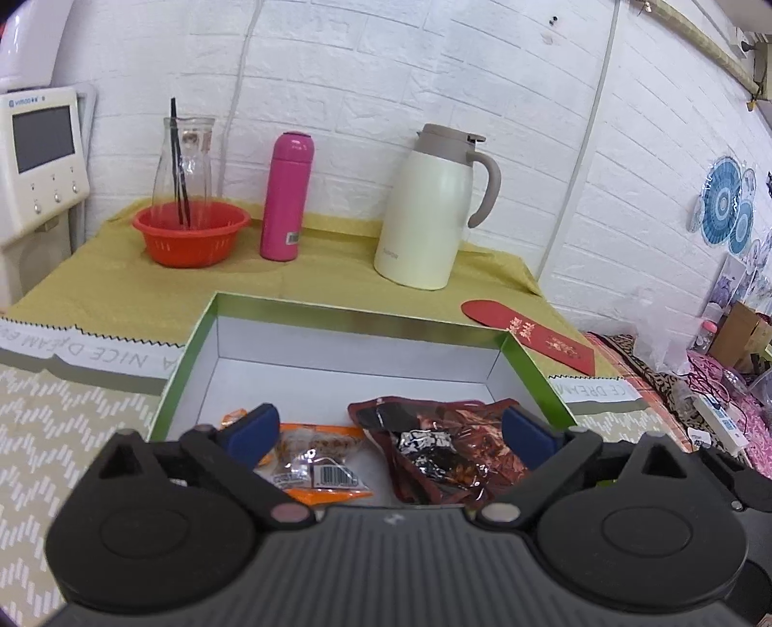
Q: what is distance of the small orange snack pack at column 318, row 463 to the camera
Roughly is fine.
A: 19 centimeters
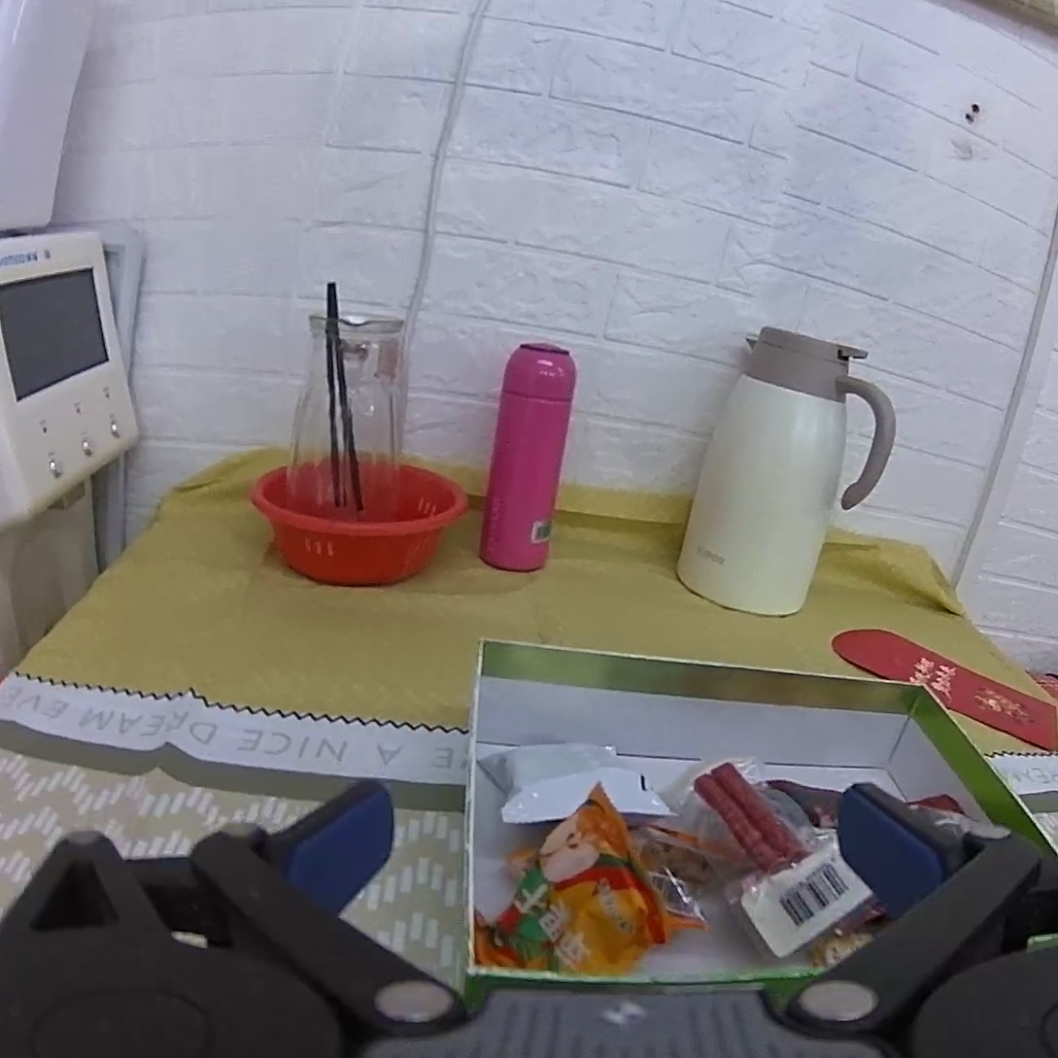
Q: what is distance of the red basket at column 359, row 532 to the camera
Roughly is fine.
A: 49 centimeters
